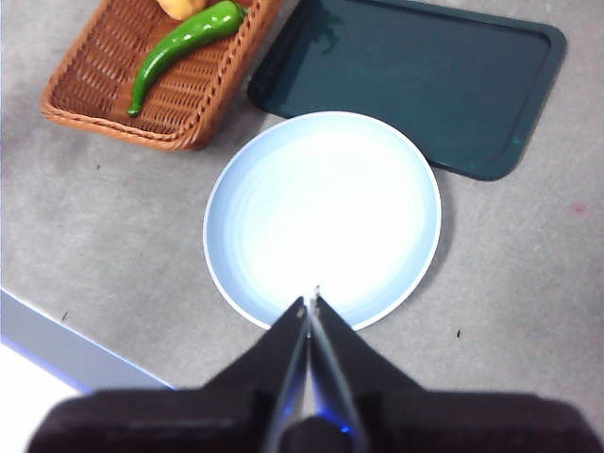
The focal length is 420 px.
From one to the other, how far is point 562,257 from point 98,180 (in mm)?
437

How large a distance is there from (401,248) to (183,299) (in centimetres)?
19.6

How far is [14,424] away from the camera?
0.38 metres

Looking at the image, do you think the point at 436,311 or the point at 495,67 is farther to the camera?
the point at 495,67

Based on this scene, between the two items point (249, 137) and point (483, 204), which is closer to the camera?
point (483, 204)

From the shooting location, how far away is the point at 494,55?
38.5 cm

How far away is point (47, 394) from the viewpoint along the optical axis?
0.38 meters

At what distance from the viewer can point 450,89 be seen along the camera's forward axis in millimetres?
384

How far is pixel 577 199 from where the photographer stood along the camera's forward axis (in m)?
0.33

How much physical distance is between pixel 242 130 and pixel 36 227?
0.785 feet

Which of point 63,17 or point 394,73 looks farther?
point 63,17

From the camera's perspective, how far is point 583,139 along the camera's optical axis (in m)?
0.34

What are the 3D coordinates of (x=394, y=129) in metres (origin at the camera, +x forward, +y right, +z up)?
(0.357, 0.072, 0.080)

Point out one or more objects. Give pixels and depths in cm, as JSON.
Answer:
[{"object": "blue plate", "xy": [321, 212], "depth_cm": 37.7}]

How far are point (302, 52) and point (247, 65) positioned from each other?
0.06 metres

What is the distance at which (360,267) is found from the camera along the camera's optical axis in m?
0.35

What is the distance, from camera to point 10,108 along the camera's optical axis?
1.729 ft

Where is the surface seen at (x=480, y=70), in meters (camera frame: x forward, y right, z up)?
(0.383, 0.153, 0.139)
